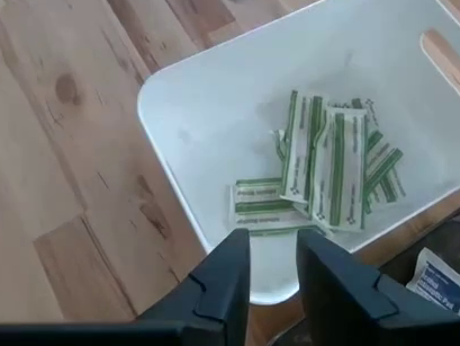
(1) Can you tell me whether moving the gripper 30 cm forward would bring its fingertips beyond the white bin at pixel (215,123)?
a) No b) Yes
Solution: b
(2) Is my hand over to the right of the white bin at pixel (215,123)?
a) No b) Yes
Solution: b
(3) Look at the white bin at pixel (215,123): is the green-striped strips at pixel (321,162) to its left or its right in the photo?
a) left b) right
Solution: b
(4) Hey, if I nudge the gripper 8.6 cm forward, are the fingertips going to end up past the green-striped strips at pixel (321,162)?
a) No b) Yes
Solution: a
